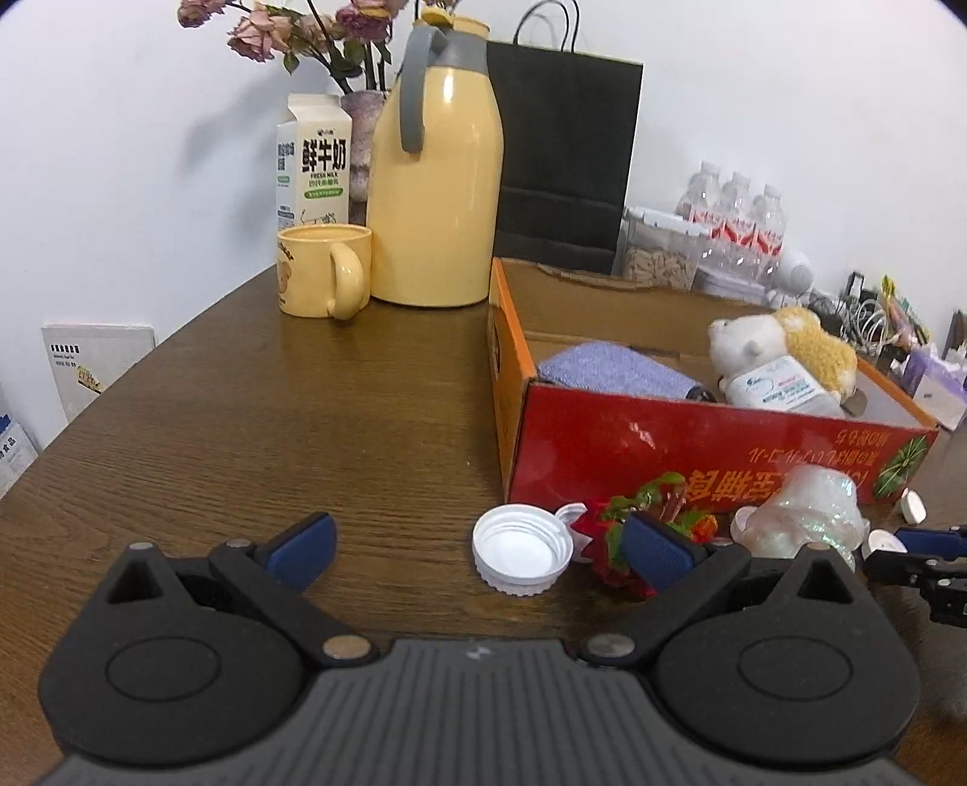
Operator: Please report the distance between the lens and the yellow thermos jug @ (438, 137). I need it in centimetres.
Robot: Approximately 36 cm
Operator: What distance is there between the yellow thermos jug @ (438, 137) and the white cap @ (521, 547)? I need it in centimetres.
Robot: Approximately 36 cm
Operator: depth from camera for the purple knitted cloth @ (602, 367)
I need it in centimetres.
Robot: Approximately 27 cm
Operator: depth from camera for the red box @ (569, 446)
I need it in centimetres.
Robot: Approximately 19 cm
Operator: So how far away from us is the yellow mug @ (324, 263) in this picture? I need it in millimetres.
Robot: Approximately 367 mm
